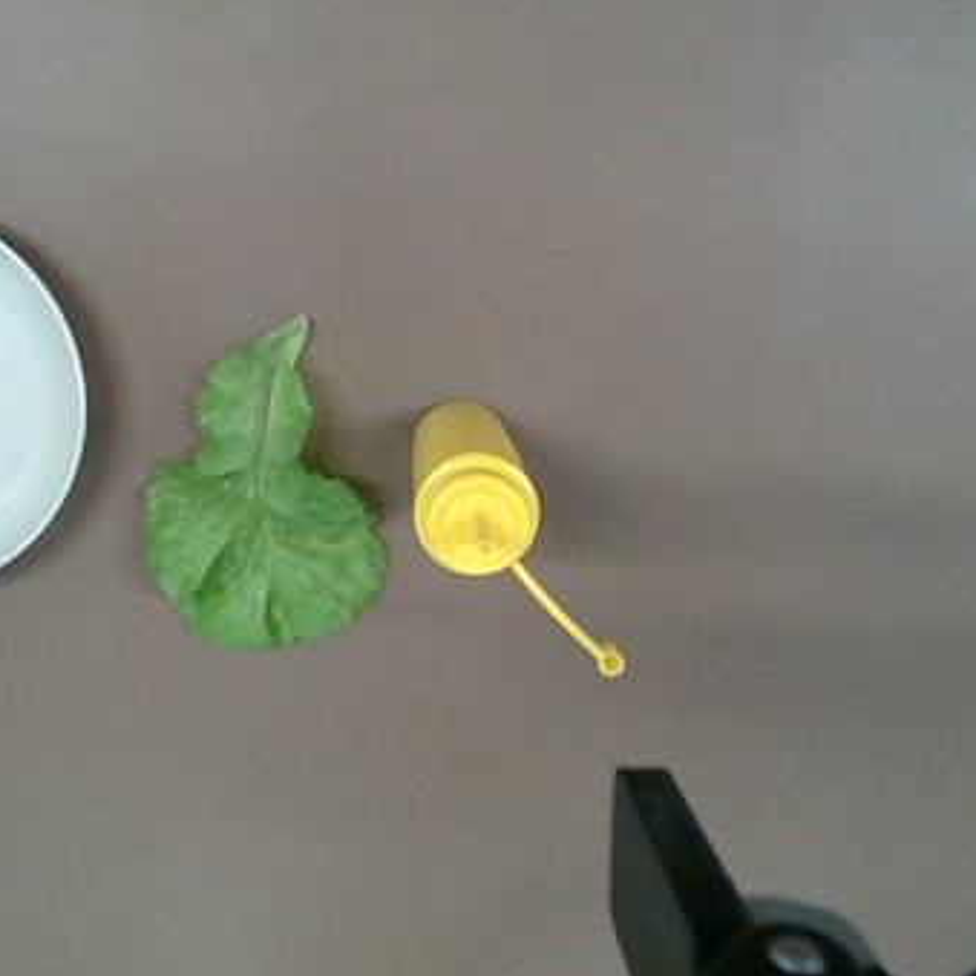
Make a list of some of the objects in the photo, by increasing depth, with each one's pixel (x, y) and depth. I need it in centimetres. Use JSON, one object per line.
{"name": "yellow squeeze bottle", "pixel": [476, 502], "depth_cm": 41.1}
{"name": "green lettuce leaf", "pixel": [257, 548], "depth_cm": 56.2}

